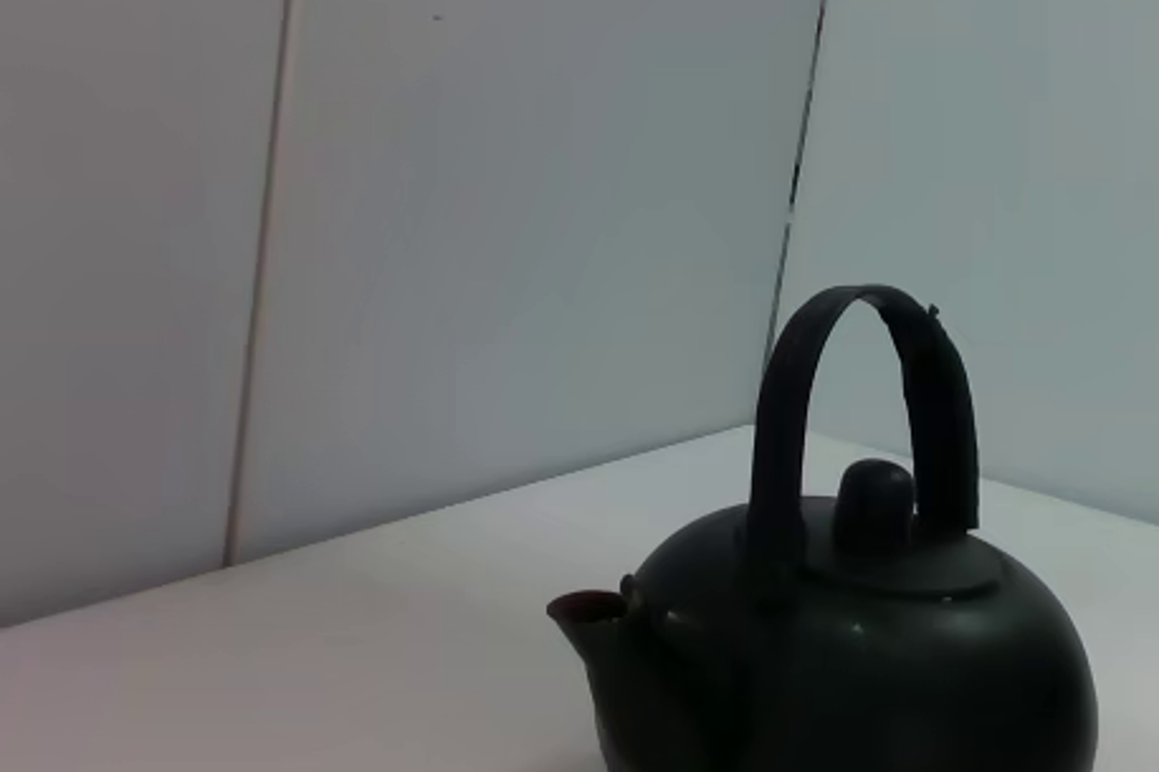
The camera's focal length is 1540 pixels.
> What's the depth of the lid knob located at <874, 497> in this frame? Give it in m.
0.406 meters
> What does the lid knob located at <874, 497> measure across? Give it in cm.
2.1 centimeters
